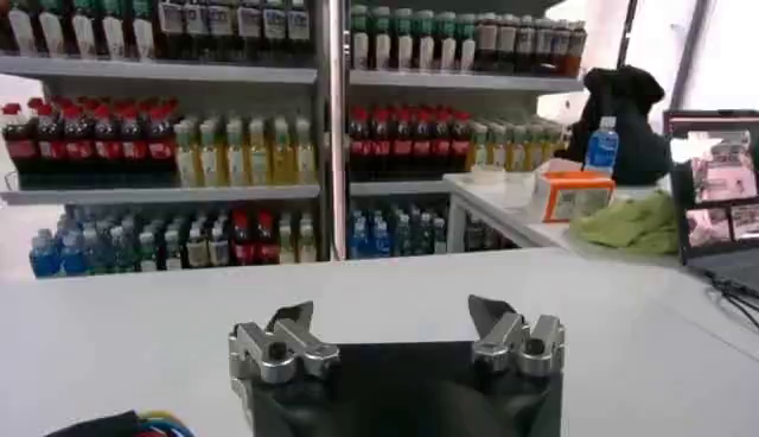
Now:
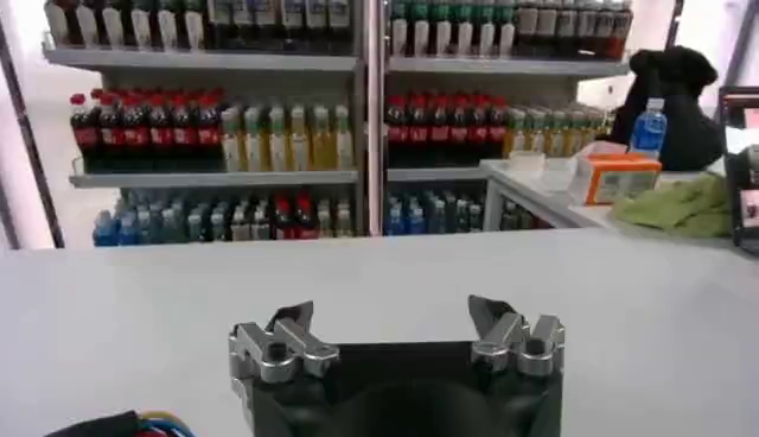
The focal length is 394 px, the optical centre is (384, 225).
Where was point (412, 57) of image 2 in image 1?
[373, 70]
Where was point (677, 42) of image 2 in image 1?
[627, 61]
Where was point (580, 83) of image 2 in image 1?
[539, 98]
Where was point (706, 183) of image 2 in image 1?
[655, 202]
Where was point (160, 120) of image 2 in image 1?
[107, 132]
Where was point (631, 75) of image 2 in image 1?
[586, 92]
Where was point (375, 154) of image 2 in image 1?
[338, 169]
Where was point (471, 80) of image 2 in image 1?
[434, 93]
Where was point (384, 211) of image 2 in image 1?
[348, 227]
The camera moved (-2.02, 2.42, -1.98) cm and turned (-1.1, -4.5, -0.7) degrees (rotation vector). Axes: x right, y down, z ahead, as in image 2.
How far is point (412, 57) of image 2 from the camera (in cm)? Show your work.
In image 1: (373, 70)
Lens distortion: small
With the camera's turn undone = (373, 70) rotated by (1.1, 4.5, 0.7) degrees = (406, 61)
Shift in x = 406 − 412 = -6 px, too small to triangulate
Depth by eye ≈ 124.2 cm
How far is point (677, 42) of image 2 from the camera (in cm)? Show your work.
In image 1: (627, 61)
Lens distortion: small
With the camera's turn undone = (627, 61) rotated by (1.1, 4.5, 0.7) degrees = (677, 46)
Shift in y = 46 − 42 = 4 px, too small to triangulate
Depth by eye ≈ 202.1 cm
